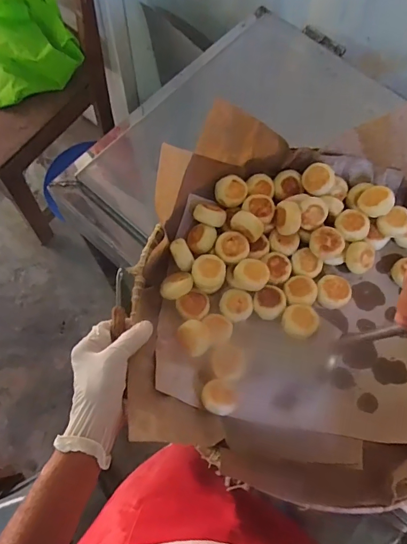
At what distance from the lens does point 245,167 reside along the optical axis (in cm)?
54.2

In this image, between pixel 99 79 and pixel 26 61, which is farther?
pixel 99 79

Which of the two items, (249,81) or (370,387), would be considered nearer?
(370,387)

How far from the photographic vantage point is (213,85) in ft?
2.285

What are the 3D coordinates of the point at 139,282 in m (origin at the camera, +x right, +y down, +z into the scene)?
(-0.076, 0.013, 0.483)

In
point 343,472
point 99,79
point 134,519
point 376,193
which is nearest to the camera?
point 343,472

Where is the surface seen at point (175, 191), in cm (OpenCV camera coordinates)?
(-3.5, -9.8, 50.7)

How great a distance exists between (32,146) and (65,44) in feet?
0.874

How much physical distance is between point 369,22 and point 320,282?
1.876ft

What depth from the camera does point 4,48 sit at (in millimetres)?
1078

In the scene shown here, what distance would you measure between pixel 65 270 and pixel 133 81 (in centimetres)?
63.3

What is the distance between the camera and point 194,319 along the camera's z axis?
0.484m

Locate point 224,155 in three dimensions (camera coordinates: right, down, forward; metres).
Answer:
(0.027, -0.147, 0.529)

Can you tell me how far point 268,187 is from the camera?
549 millimetres

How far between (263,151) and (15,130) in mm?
789

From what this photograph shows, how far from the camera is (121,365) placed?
413 millimetres

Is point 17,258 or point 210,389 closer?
point 210,389

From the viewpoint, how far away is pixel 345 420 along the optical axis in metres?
0.466

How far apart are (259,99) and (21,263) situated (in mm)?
961

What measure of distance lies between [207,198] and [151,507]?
398 millimetres

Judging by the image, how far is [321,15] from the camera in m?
0.811

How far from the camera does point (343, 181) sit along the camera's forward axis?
0.552 m

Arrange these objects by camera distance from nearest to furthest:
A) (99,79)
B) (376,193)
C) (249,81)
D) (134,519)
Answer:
1. (134,519)
2. (376,193)
3. (249,81)
4. (99,79)
